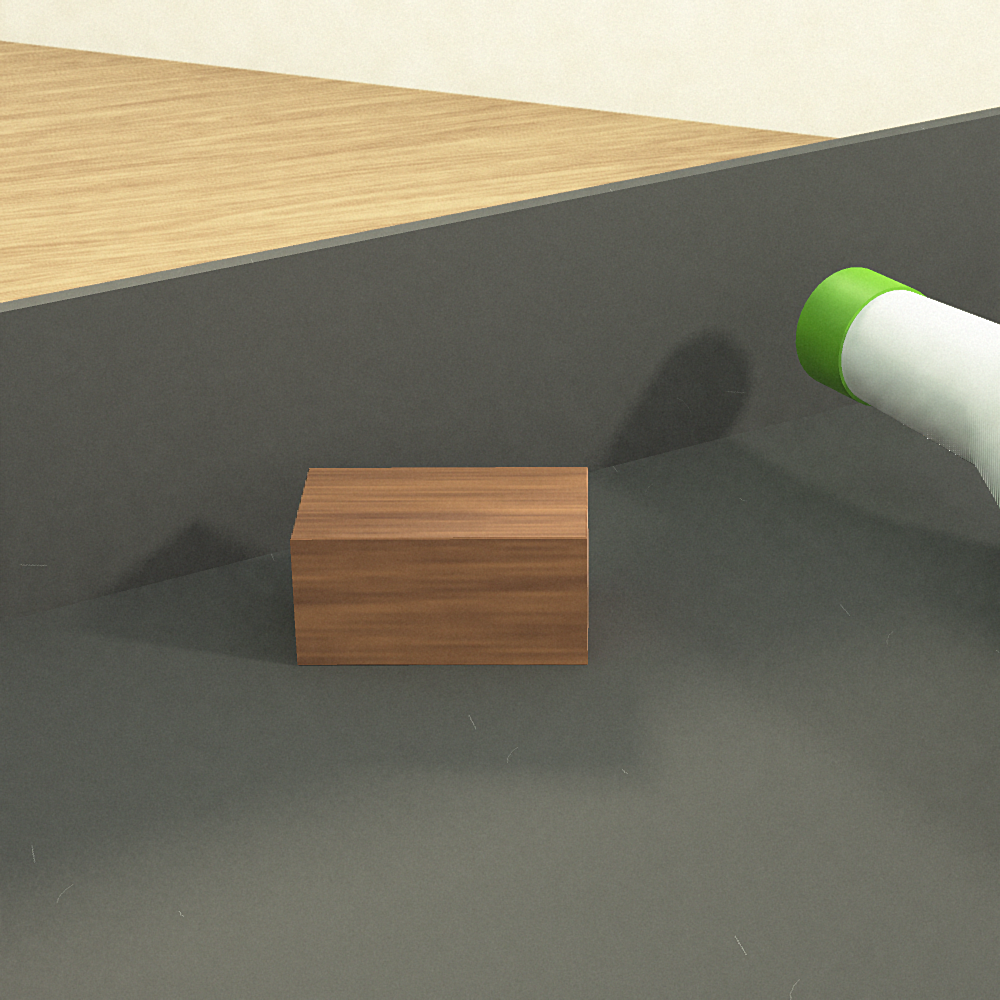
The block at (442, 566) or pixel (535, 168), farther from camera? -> pixel (535, 168)
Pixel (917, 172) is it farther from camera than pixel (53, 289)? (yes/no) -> no
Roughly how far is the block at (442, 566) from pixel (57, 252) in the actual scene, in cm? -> 250
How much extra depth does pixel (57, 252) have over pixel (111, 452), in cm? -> 240
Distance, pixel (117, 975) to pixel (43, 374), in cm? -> 16
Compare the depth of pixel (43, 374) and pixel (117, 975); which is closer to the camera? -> pixel (117, 975)
